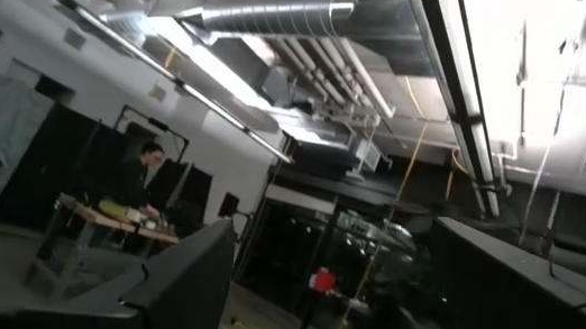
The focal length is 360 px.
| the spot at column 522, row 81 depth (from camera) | 2.93 m |
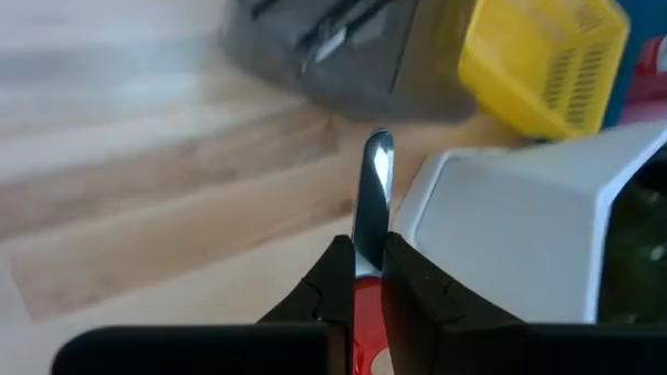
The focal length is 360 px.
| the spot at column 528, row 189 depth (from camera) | 0.18 m |
